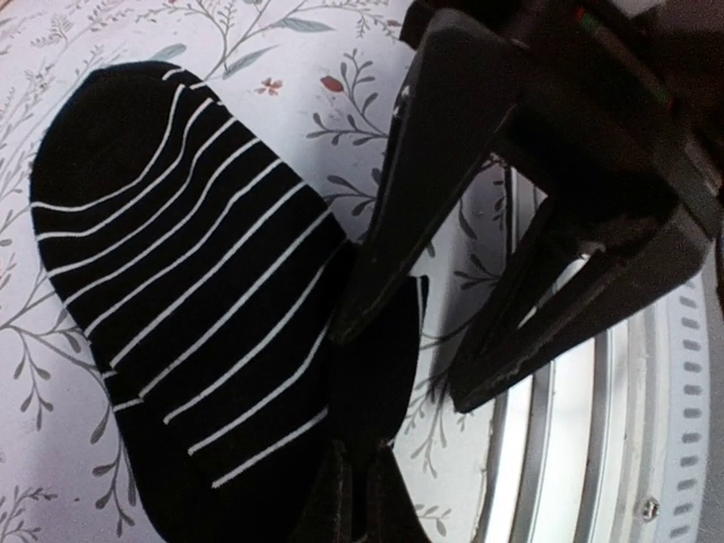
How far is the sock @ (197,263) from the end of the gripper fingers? Around 0.072 meters, I'd say.
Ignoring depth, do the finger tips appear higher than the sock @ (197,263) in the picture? No.
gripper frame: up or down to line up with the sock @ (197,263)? You'd move up.
